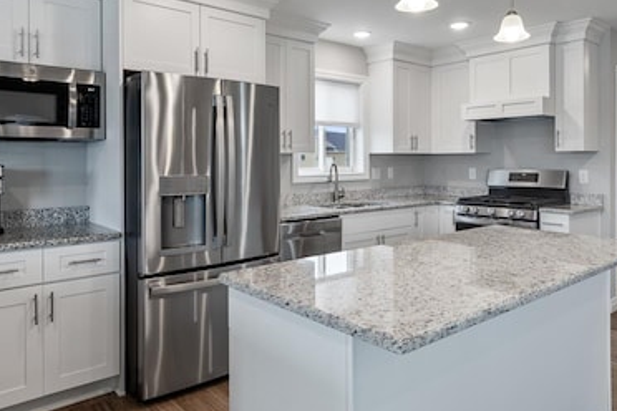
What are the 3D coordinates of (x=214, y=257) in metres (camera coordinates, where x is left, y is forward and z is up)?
(0.54, 3.09, -0.29)

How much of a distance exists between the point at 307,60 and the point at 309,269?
8.97 feet

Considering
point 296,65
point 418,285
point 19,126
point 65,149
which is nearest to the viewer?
point 418,285

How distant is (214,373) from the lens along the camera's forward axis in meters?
3.18

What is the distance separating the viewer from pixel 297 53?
4.14 metres

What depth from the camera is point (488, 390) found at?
1.86 m

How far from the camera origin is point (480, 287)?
163 centimetres

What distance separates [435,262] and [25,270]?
200cm

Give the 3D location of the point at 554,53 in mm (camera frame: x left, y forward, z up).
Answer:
(-2059, 4254, 1273)

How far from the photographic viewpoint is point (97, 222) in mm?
3277

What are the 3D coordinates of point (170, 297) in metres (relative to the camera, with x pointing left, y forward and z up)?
(0.76, 2.96, -0.50)

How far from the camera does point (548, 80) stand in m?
4.24

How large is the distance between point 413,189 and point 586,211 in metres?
1.85

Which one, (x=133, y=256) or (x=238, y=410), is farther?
(x=133, y=256)

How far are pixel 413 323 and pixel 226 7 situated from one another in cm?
266

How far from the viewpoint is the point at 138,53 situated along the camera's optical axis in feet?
9.76

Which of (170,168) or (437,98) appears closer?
(170,168)

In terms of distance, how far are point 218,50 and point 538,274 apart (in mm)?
2364

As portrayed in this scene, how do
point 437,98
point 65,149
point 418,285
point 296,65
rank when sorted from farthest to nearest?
point 437,98 > point 296,65 > point 65,149 > point 418,285

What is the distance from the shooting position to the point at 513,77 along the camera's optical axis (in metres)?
4.48

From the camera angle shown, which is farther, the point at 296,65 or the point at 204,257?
the point at 296,65

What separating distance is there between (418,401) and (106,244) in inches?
78.0

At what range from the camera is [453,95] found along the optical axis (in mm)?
5181
